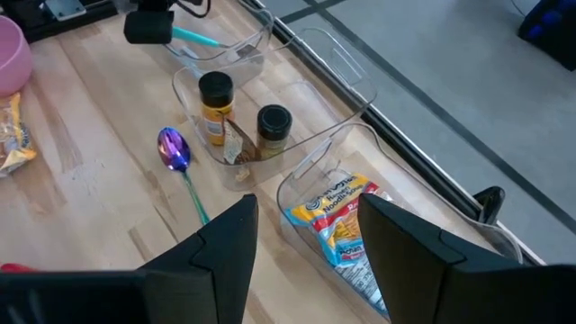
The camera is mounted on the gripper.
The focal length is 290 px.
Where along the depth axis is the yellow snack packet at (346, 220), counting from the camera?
0.361 metres.
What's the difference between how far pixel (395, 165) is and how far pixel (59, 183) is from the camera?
0.080 metres.
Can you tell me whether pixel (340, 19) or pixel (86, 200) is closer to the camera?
Pixel (86, 200).
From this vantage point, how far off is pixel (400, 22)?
2.146 metres.
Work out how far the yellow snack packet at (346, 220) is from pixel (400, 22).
2.223 metres.
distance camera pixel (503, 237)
0.421 metres.
